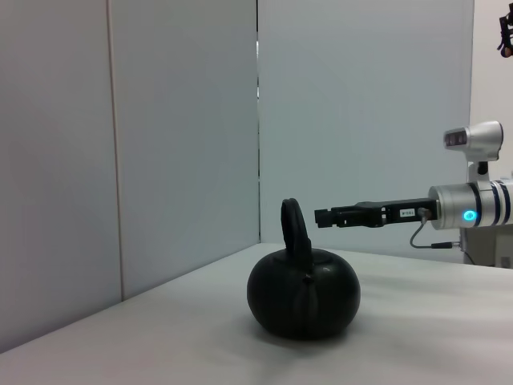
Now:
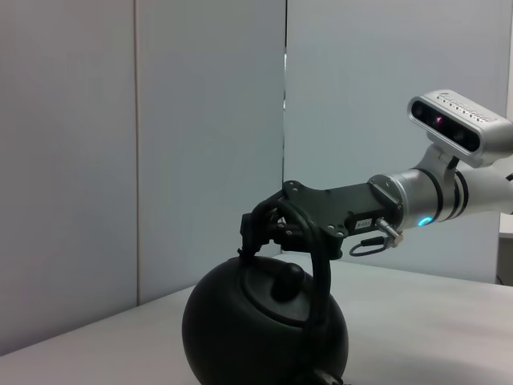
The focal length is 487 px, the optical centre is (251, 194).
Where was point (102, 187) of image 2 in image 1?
[84, 187]
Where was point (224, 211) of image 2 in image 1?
[203, 205]
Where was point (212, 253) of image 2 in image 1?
[193, 246]
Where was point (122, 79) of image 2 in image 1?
[100, 80]
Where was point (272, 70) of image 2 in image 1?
[246, 65]
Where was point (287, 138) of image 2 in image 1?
[262, 131]
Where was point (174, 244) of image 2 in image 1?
[156, 239]
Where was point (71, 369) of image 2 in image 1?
[63, 366]
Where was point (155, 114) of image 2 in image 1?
[134, 113]
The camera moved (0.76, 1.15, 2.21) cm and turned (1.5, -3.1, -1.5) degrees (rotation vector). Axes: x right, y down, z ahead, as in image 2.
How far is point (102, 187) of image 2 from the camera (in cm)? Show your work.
In image 1: (84, 187)
Lens distortion: small
Without the rotation = (84, 187) rotated by (-1.5, 3.1, 1.5) degrees = (113, 196)
Shift in x = 113 - 102 = 11 px
Pixels from centre = 113 - 251 = -138 px
Depth = (focal length * move right - pixels from centre * move ahead) / shift = (487 * 0.76 - (-138) * 2.21) / 11 = (370.12 - (-304.98)) / 11 = 675.1 / 11 = 61.4 cm
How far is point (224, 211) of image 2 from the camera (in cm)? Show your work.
In image 1: (203, 205)
Lens distortion: small
Without the rotation = (203, 205) rotated by (-1.5, 3.1, 1.5) degrees = (229, 217)
Shift in y = 217 - 211 = 6 px, too small to triangulate
Estimated depth ≈ 82.5 cm
